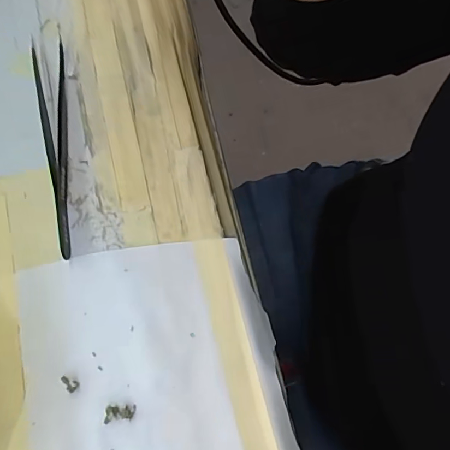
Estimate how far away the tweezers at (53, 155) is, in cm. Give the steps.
Opposite edges: (36, 51), (62, 256)
Actual size across the view ≈ 10.8 cm
Size in the image = √((62 − 36)² + (256 − 51)²) = 207 px
Focal length ≈ 410 px
Distance from the camera = focal length × actual size / size in the image = 410 × 10.8 / 207 = 21.4 cm
